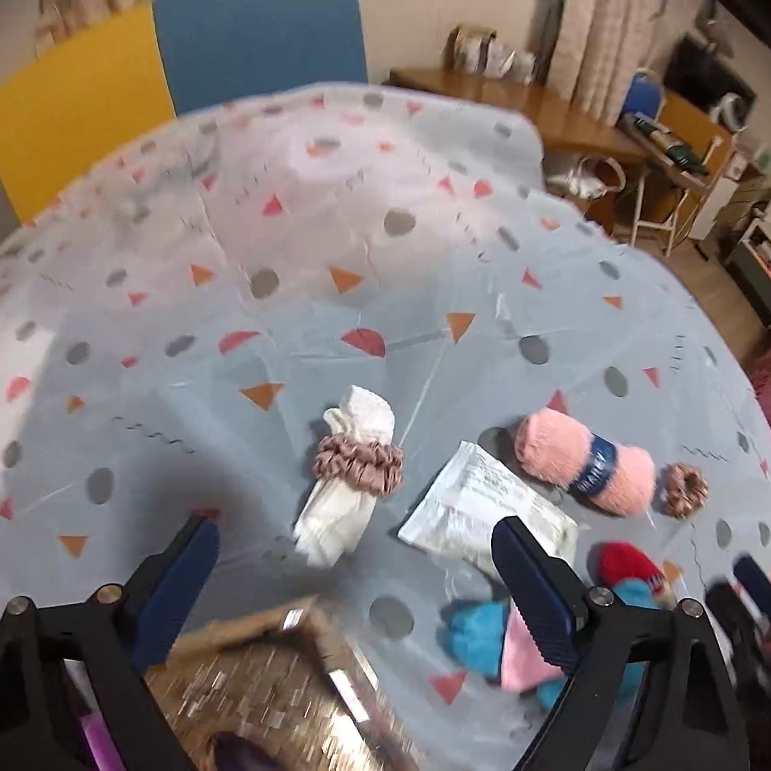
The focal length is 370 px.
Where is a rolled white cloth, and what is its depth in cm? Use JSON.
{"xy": [342, 498], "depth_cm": 21.8}
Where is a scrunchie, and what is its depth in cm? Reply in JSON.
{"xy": [357, 466], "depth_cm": 21.6}
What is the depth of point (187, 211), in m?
0.37
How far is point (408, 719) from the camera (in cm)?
17.5
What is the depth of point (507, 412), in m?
0.27
